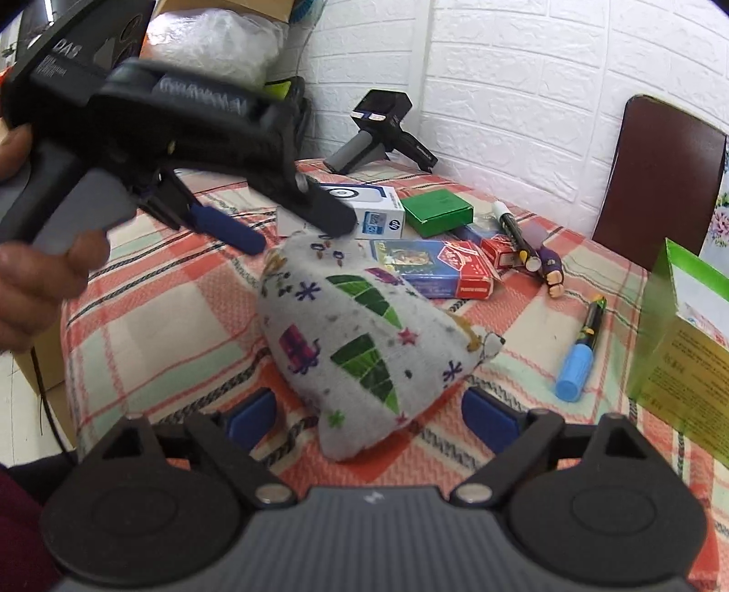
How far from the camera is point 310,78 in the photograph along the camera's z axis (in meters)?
0.805

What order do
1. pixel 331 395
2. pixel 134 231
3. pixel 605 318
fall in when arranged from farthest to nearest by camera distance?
1. pixel 134 231
2. pixel 605 318
3. pixel 331 395

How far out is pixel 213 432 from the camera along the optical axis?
76 millimetres

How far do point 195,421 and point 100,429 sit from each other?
0.513ft

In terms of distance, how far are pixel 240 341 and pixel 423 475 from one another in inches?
6.28

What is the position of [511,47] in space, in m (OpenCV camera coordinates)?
(0.233, -0.455, 0.401)

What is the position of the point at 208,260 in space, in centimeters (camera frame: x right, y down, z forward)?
(-17.3, -5.9, 32.2)

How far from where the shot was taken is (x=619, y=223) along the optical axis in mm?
389

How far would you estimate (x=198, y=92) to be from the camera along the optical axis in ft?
0.286

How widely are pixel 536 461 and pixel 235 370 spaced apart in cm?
19.9

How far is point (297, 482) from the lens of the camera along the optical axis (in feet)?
0.513

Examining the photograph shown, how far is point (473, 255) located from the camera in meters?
0.334

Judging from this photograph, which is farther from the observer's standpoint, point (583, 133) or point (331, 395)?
point (583, 133)

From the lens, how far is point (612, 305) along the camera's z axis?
1.091ft

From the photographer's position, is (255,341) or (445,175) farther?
(445,175)

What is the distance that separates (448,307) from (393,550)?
27.1 centimetres

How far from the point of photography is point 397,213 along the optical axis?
38.2 cm

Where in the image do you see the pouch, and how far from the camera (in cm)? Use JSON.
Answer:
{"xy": [364, 328], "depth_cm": 16.5}
